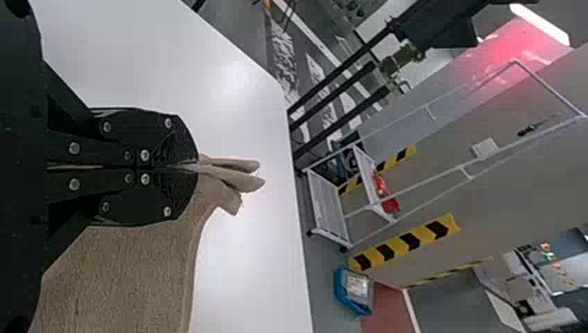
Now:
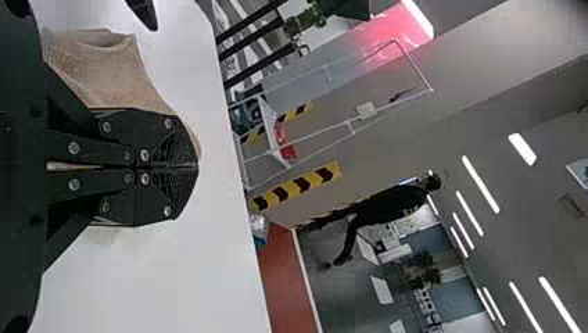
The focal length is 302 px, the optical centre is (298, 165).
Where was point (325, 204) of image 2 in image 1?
[442, 263]
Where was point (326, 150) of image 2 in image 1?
[437, 201]
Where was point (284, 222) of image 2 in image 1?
[393, 283]
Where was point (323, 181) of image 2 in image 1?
[437, 237]
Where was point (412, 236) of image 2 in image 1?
[573, 295]
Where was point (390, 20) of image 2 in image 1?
[505, 39]
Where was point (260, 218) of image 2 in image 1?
[362, 281]
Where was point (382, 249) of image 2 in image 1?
[528, 311]
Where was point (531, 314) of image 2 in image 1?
out of view
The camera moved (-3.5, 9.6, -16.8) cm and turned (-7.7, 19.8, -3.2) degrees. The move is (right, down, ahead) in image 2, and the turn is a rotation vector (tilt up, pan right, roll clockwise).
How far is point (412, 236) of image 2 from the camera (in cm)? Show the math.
Same point in image 1: (573, 295)
Lens distortion: small
Without the rotation = (573, 295) rotated by (7.7, -19.8, 3.2) degrees = (412, 238)
Parallax in y = 238 - 236 = 2 px, too small to triangulate
Depth ≈ 1365.0 cm
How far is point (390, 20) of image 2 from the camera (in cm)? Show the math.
Same point in image 1: (505, 39)
Lens distortion: small
Without the rotation = (505, 39) rotated by (7.7, -19.8, 3.2) degrees = (391, 21)
Parallax in x = 391 - 390 = 1 px, too small to triangulate
Depth ≈ 259.4 cm
